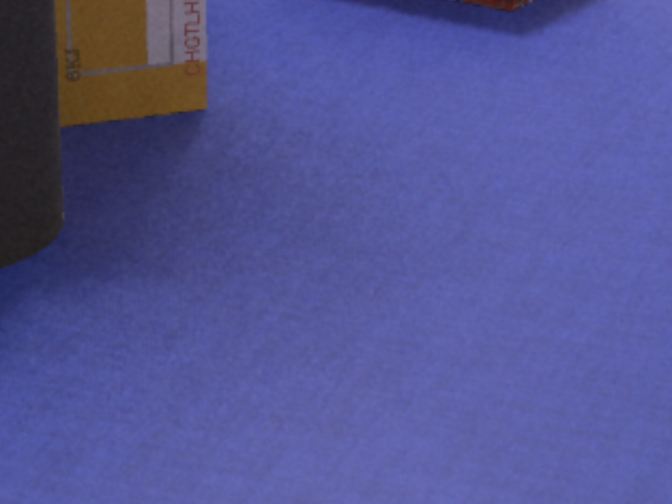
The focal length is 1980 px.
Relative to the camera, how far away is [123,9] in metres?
0.674

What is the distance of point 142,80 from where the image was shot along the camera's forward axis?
2.253 feet

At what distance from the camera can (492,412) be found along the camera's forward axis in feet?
1.620

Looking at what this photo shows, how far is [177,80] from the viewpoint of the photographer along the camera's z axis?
692 millimetres

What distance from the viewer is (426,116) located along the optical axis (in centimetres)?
70.1

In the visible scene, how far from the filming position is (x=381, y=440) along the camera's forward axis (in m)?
0.479

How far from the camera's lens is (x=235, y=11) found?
816 millimetres
